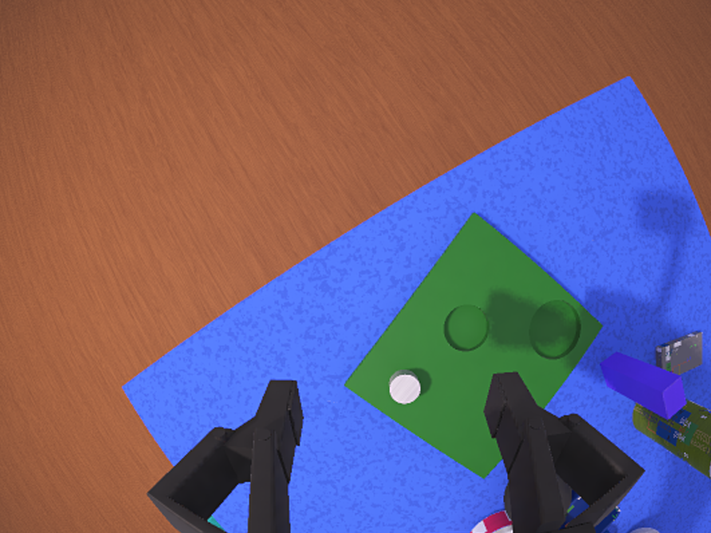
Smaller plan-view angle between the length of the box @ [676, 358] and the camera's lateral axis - 12°
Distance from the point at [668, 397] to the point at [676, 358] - 0.129 m
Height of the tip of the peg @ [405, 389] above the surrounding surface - 0.016 m
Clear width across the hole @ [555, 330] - 0.054 m
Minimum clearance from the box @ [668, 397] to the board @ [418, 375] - 0.028 m
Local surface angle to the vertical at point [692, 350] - 90°
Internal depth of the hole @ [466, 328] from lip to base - 0.008 m
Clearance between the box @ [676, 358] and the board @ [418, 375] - 0.085 m
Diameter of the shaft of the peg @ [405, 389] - 0.025 m
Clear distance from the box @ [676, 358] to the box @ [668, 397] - 0.047 m
